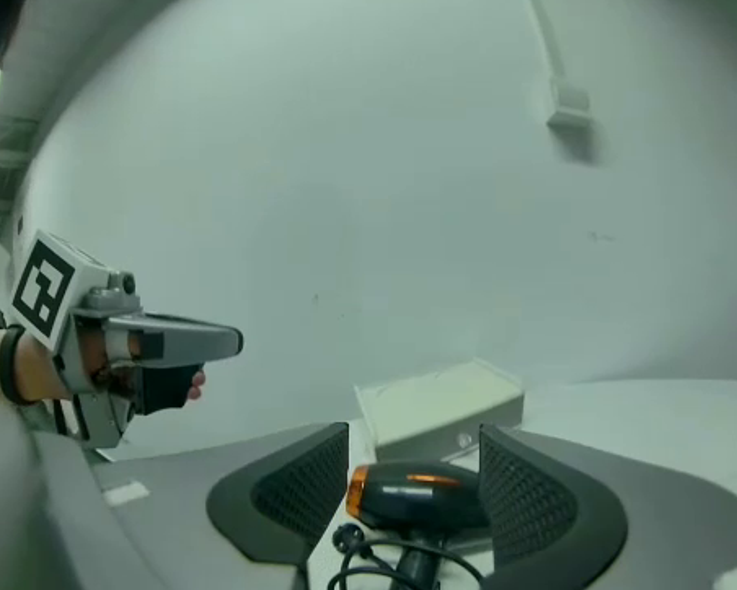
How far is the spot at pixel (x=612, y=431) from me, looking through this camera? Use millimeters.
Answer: 248 mm, roughly.
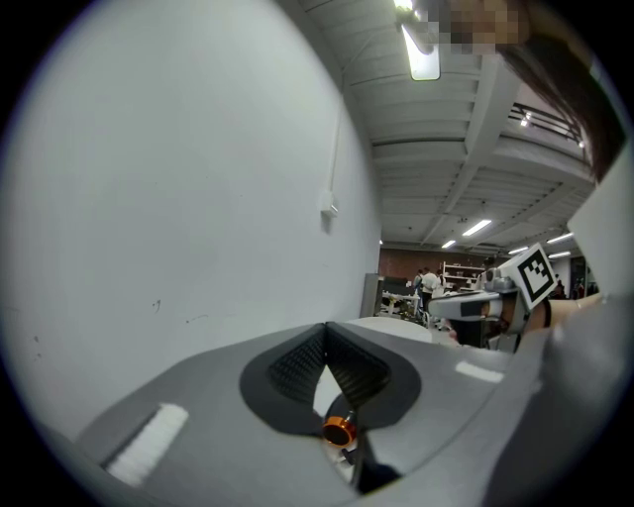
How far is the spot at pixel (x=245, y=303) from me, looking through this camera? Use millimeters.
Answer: 332 mm, roughly.
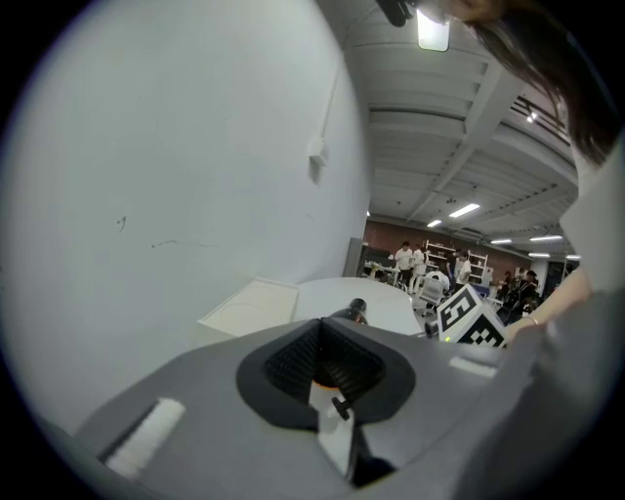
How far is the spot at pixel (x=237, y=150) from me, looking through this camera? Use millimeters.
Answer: 274 mm, roughly.
